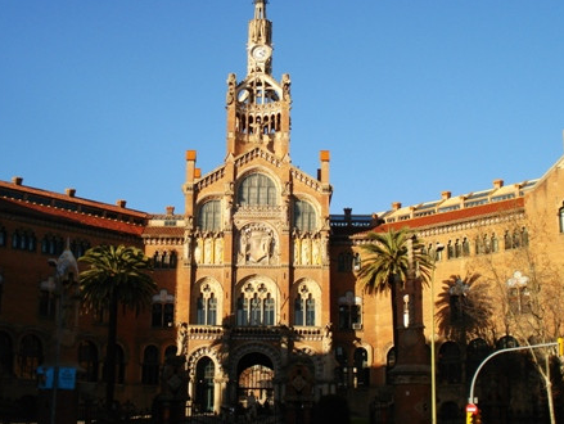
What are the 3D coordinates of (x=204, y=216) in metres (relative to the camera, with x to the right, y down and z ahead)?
(-6.15, 0.36, 74.45)

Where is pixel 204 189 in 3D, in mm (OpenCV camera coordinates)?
(-6193, -1804, 74883)

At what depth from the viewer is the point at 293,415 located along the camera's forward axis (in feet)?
153

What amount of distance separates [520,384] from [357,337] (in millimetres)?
16415

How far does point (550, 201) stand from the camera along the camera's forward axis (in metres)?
64.5

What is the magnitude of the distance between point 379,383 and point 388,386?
205cm

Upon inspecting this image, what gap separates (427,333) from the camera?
7123 centimetres

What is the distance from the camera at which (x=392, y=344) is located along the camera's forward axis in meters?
71.6

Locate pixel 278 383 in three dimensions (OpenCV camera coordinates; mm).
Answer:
(-292, 12496, 68601)

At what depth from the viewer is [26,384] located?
213 ft

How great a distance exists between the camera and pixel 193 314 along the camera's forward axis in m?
71.8

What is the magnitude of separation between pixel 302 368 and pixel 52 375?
39.6ft

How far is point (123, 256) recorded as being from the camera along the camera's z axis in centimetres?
6469

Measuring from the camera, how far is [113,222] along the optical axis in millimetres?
76414

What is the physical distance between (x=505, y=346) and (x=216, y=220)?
24.1 meters

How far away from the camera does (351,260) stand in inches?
2983

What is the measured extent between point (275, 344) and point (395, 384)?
27801 millimetres

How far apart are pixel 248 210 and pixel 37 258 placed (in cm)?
1676
